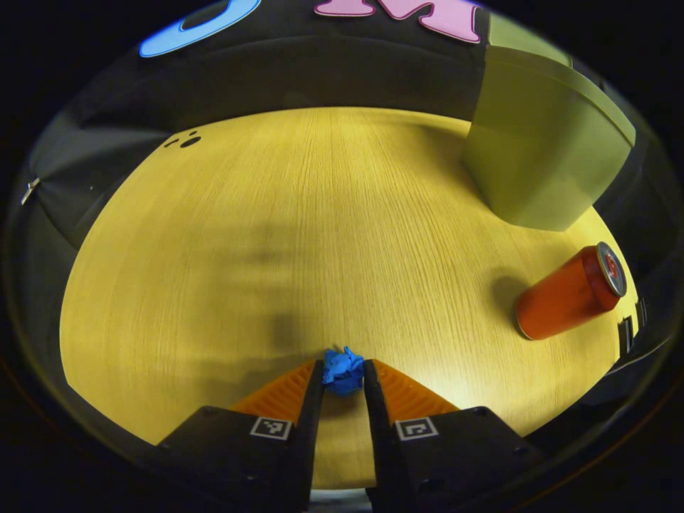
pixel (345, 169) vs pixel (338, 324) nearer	Pixel (338, 324)
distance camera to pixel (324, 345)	154 millimeters
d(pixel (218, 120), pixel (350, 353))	602 millimeters
